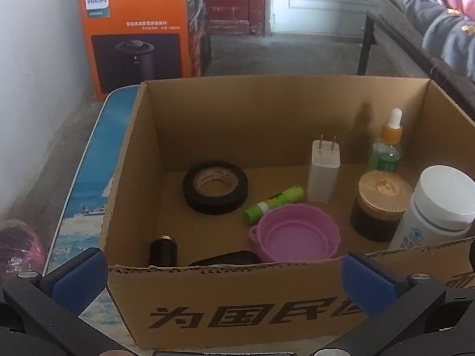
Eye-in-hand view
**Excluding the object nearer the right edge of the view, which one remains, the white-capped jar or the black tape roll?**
the black tape roll

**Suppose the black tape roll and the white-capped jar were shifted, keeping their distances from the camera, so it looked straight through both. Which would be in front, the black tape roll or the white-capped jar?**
the white-capped jar

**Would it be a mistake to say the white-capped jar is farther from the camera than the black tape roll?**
yes

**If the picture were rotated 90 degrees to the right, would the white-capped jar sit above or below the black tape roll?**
below

